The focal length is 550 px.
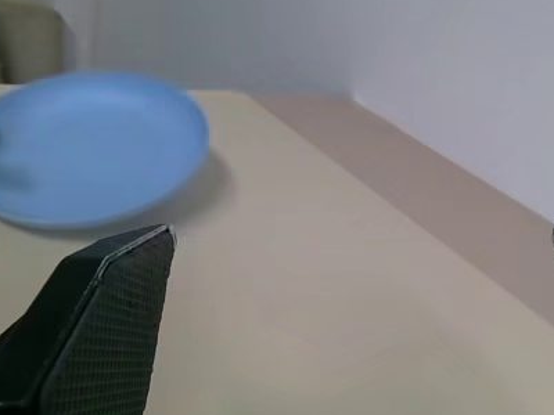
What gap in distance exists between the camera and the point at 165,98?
531 mm

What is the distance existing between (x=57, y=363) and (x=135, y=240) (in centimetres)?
2.7

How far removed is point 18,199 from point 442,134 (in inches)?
20.32

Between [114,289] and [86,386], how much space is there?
0.044 feet

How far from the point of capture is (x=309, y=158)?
0.625m

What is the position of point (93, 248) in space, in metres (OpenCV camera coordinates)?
(-0.027, 0.006, 0.082)

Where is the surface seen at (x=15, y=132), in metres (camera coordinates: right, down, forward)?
(-0.222, -0.064, 0.480)

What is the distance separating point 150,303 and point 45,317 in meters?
0.024

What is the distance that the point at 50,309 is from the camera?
0.068 m

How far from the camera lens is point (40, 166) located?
0.462 m

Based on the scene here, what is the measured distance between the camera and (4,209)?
39.4 cm

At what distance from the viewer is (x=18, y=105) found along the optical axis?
490 mm

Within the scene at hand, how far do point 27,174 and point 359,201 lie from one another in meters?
0.300

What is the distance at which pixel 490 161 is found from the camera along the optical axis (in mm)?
663

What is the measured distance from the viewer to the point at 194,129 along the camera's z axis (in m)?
0.502

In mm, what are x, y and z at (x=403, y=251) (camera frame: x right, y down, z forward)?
(113, 39, 478)

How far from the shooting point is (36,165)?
462 millimetres

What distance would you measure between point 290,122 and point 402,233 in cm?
26.5
